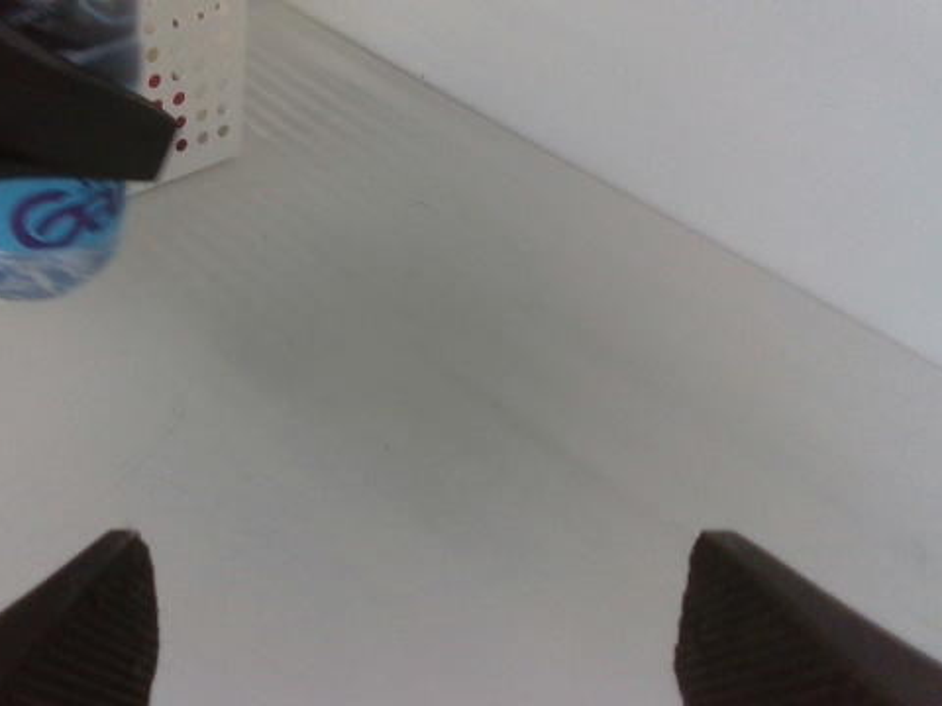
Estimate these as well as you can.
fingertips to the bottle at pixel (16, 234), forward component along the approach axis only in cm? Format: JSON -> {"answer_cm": 13.7}
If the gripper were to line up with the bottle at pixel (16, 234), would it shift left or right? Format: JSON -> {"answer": "left"}
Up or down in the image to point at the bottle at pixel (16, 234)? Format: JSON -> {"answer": "up"}
